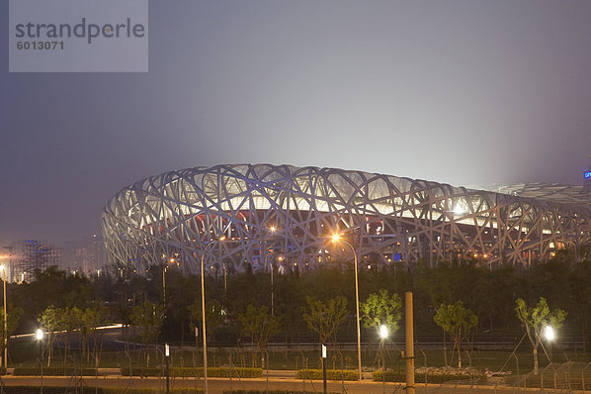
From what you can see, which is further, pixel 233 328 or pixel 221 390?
pixel 233 328

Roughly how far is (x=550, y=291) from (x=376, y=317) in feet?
57.1

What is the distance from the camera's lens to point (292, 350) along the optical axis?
157 ft

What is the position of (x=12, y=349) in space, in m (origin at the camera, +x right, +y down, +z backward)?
(-21.21, 11.44, -55.56)

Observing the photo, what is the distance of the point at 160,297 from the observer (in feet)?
251

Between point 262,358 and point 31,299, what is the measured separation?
43882 millimetres

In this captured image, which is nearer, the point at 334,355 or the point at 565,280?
the point at 334,355

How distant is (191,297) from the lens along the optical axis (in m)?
69.1

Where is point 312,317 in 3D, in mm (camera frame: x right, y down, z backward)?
(1024, 7113, -43937)

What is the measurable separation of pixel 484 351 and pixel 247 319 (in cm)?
1454

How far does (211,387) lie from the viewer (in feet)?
107

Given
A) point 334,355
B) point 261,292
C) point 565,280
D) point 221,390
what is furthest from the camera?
point 261,292

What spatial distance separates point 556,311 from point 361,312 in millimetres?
14135

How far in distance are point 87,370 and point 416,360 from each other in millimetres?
17827

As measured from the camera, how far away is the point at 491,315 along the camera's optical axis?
56.2 meters

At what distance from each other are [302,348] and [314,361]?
24.6ft

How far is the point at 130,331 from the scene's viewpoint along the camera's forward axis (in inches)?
2886

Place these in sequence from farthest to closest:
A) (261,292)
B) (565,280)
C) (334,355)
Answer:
(261,292), (565,280), (334,355)

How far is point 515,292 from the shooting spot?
2222 inches

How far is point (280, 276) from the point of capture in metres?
74.4

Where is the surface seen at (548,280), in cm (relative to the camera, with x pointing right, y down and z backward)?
(1907, 628, -5581)

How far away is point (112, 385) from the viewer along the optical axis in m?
34.0
